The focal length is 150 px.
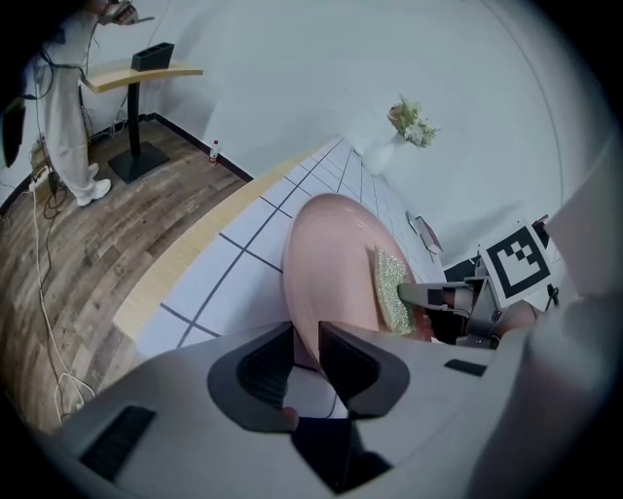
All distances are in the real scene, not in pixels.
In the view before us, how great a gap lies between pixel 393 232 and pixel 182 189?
122.6cm

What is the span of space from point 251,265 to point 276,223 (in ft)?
0.185

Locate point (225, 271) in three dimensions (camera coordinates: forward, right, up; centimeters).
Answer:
(10.3, -6.3, -1.6)

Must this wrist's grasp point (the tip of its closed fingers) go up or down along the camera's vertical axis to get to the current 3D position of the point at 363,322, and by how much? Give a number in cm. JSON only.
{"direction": "down", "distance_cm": 3.0}

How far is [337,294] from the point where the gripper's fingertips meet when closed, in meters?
0.046

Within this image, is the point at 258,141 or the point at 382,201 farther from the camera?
the point at 258,141

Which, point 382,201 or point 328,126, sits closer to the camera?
point 382,201

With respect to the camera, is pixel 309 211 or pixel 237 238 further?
pixel 309 211

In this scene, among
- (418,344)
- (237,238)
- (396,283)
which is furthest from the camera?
(396,283)

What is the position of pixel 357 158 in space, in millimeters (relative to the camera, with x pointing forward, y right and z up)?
(588, 226, 420)

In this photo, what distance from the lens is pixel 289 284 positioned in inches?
4.50

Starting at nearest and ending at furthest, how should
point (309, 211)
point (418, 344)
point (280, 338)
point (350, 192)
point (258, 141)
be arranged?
point (418, 344) < point (280, 338) < point (309, 211) < point (350, 192) < point (258, 141)

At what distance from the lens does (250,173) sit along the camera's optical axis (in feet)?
3.467

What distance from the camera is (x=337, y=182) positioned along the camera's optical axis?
0.986 feet

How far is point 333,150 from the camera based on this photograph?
0.422 metres

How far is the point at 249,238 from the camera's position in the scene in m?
0.128

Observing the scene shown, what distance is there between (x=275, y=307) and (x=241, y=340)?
4.3 cm

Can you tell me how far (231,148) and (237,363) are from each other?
1352 mm

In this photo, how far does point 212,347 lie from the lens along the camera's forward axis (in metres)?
0.061

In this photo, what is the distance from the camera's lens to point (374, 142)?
0.688 m

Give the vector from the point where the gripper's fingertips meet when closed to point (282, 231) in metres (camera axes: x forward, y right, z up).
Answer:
(0.043, -0.035, 0.073)

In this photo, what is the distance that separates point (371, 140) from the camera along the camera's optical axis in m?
0.686

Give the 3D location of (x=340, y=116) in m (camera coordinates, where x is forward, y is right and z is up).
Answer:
(0.642, 0.179, 0.747)

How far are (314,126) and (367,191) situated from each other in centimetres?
65.6

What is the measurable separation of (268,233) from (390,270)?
7.14 inches

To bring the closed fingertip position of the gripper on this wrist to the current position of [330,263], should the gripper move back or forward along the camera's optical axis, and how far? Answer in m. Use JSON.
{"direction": "forward", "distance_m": 0.049}

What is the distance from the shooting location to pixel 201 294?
86 mm
